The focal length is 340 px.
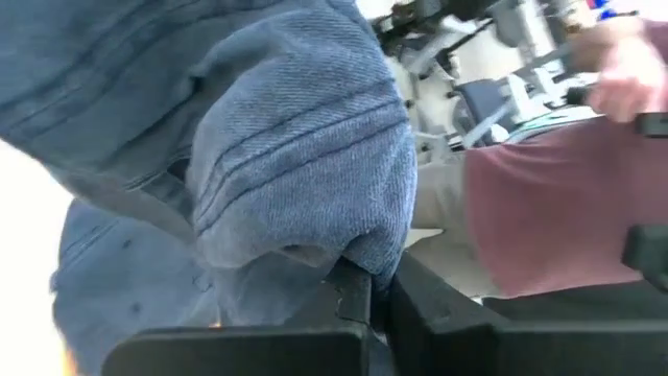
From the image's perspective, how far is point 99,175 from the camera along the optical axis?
12.6cm

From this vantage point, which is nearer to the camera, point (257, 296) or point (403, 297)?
point (403, 297)

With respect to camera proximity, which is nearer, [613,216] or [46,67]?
[46,67]

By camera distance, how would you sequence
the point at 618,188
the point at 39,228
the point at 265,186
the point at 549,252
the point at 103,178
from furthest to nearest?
the point at 549,252
the point at 618,188
the point at 39,228
the point at 103,178
the point at 265,186

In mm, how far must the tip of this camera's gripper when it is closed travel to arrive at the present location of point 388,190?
29

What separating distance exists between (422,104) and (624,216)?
2136 millimetres

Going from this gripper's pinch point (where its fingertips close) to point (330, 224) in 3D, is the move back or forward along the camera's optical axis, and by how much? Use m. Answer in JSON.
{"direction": "back", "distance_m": 0.024}

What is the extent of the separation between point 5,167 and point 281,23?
1.296 feet

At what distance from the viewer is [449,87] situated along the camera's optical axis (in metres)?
3.055

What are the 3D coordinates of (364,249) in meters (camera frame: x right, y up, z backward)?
(0.007, -0.015, -0.086)

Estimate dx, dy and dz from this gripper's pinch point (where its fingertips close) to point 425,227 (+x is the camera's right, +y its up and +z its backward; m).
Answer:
(0.250, -0.086, -0.880)

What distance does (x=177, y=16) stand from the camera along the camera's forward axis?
0.114 m

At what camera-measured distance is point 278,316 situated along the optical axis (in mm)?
100

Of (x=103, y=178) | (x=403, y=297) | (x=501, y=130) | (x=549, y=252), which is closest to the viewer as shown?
(x=403, y=297)

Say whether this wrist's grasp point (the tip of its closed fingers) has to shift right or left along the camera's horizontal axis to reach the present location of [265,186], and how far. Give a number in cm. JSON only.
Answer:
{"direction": "left", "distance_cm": 3.0}

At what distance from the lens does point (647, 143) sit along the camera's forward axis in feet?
1.899

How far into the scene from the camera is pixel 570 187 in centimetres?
67.5

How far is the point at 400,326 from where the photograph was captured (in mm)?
75

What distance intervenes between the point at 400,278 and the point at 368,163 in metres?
0.030

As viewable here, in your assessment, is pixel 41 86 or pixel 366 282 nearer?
pixel 366 282

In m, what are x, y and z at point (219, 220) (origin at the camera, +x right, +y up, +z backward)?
(-0.035, -0.009, -0.101)

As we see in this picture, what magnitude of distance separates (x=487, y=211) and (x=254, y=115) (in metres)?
0.815

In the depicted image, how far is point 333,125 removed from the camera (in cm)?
9.0

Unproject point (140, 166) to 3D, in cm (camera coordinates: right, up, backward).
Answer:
(-7.4, 0.9, -12.6)

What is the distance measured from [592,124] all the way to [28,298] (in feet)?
2.989

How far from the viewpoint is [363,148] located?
0.293 feet

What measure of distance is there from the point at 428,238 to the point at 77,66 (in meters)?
0.974
